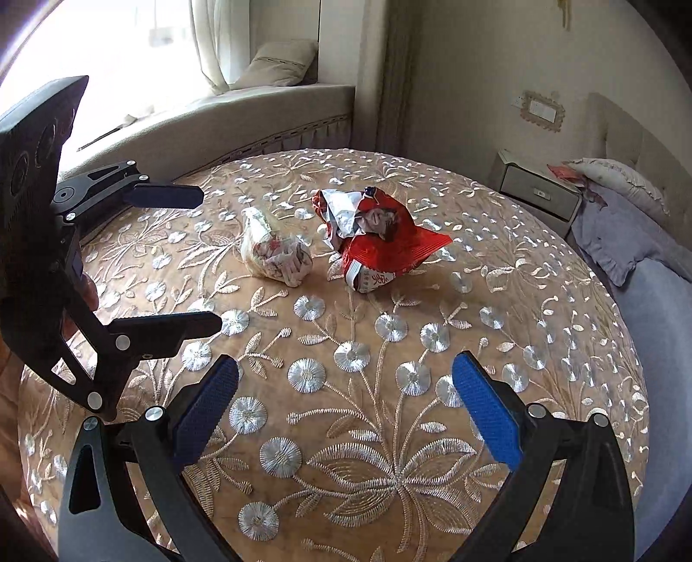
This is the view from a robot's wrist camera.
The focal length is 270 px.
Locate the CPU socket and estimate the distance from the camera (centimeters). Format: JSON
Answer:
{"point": null, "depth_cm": null}
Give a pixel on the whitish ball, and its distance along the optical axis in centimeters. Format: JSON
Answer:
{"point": [273, 251], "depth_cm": 19.4}
